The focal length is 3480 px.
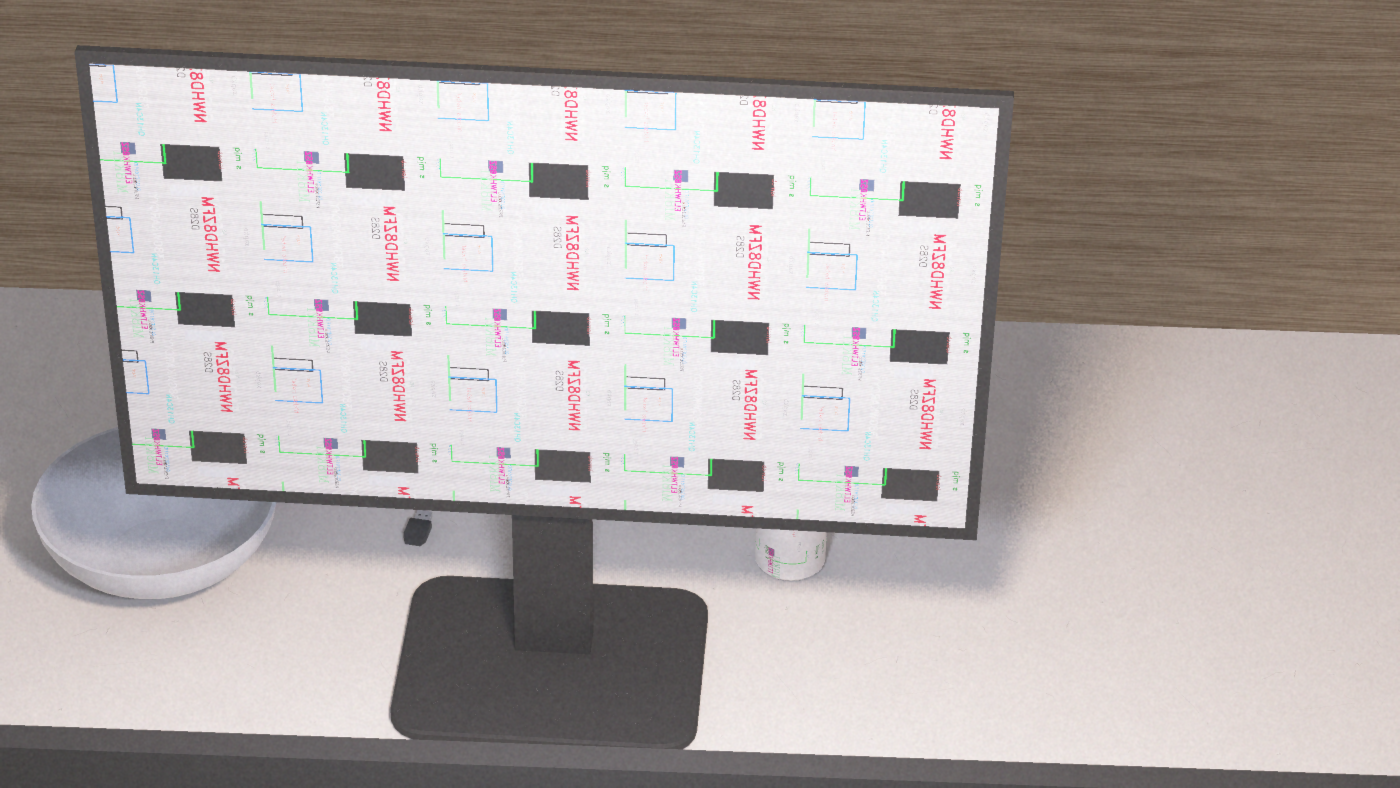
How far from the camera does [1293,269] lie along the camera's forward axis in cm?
424.4

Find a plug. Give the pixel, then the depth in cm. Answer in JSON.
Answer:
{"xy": [418, 528], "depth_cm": 264.6}

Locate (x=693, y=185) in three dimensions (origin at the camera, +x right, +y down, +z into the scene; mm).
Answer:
(-4, -135, 2258)

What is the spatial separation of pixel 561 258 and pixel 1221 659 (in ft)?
1.997

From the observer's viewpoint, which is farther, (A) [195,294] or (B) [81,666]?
(B) [81,666]

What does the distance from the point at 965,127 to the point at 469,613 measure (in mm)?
591

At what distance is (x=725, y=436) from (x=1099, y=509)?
0.422 m

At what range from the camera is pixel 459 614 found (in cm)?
256.8

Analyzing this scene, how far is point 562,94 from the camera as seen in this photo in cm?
222.0

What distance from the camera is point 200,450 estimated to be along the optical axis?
2.426 meters

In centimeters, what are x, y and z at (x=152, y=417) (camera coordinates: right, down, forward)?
(-37.9, 1.6, 241.0)

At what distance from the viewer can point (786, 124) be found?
2223 millimetres

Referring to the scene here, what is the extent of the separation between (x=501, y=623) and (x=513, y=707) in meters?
0.090

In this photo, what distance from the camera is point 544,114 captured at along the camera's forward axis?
2.231 m

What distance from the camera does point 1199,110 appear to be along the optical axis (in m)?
4.512

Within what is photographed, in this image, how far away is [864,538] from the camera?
8.714 feet

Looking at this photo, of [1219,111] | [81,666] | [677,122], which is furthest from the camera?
[1219,111]
